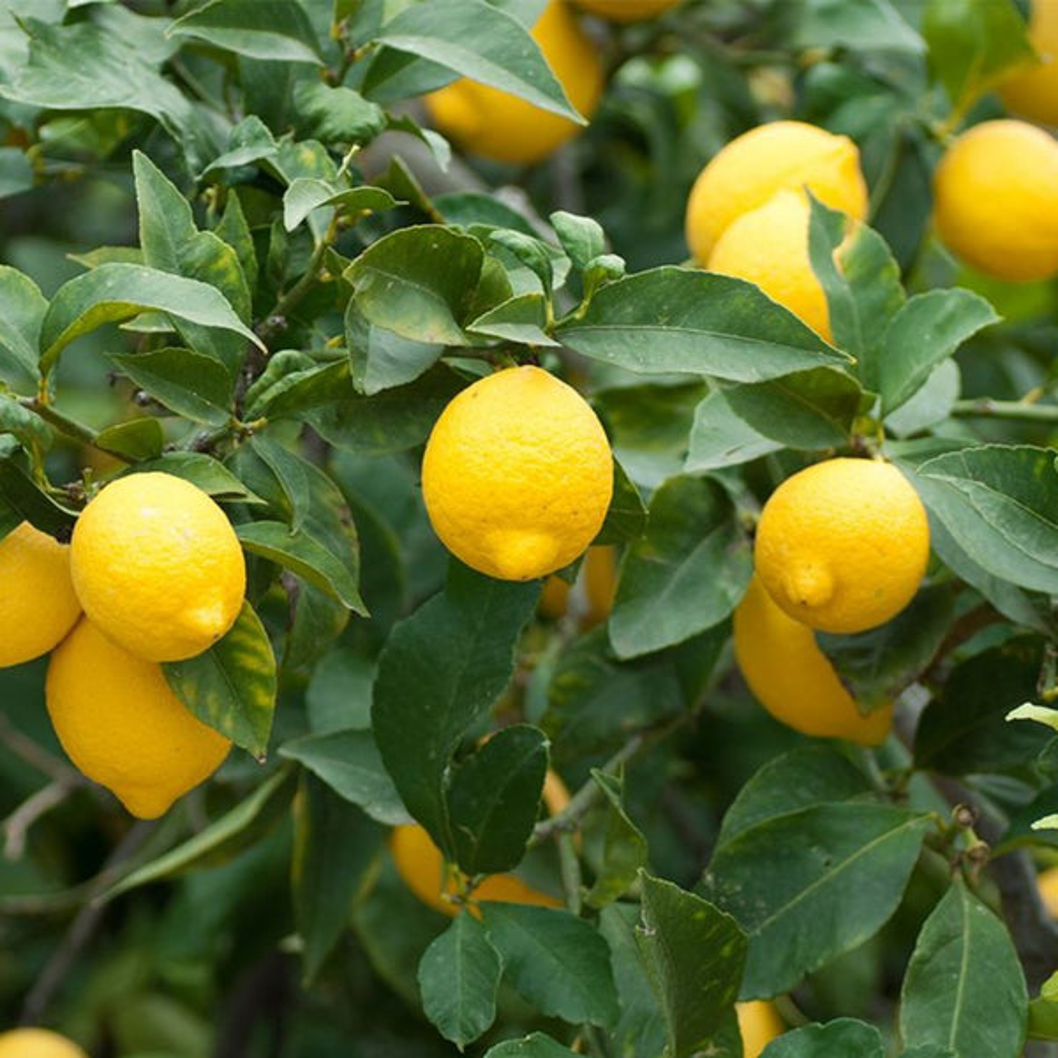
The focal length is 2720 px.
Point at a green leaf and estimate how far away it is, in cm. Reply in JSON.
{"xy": [693, 330], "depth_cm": 92.6}
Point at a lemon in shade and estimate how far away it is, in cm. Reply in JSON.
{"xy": [517, 475], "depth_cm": 89.1}
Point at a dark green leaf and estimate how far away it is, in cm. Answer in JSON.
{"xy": [690, 963], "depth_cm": 94.3}
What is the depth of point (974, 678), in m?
1.092
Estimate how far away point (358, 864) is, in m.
1.178
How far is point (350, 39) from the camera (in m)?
1.071
